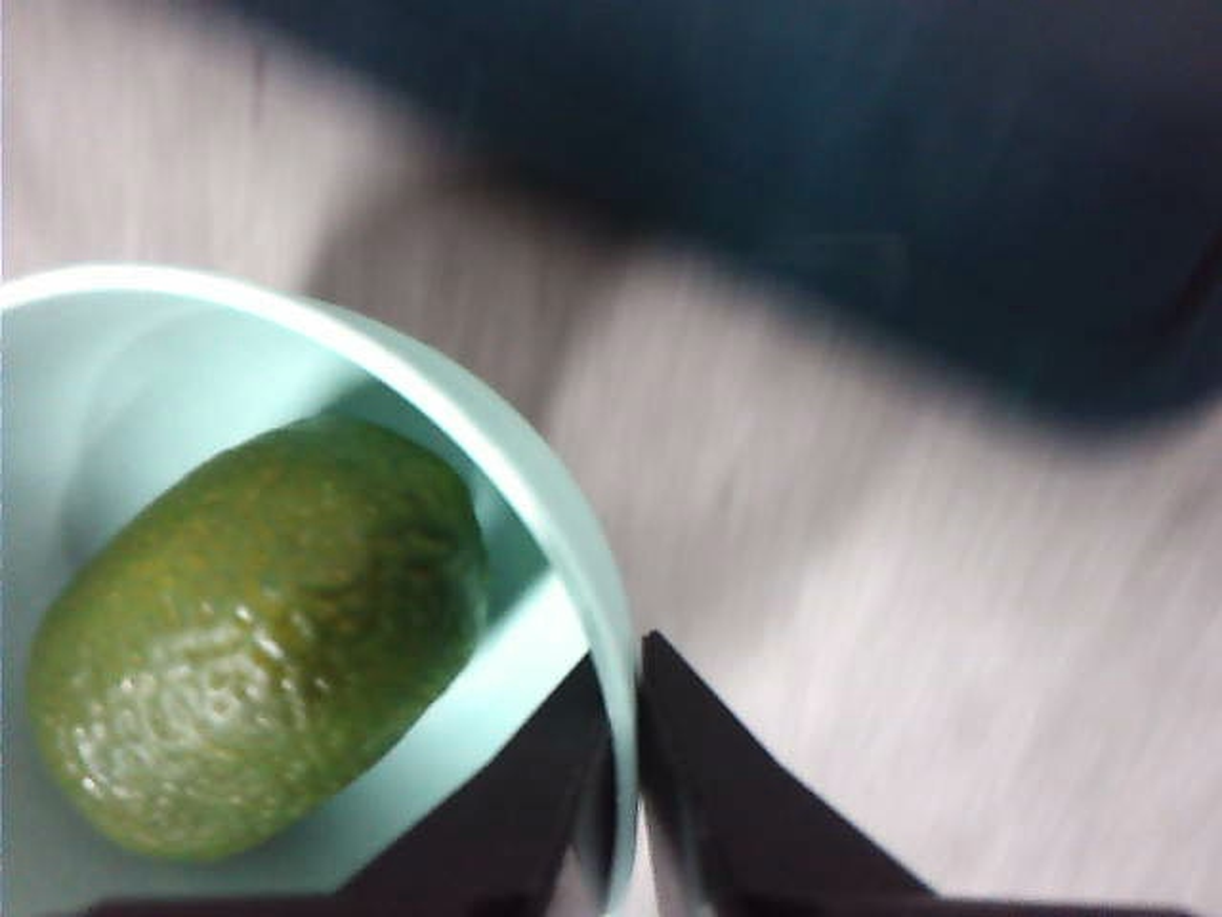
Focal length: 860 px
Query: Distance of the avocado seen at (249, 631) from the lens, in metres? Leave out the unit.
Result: 0.111
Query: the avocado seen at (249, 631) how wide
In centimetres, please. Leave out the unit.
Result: 4.8
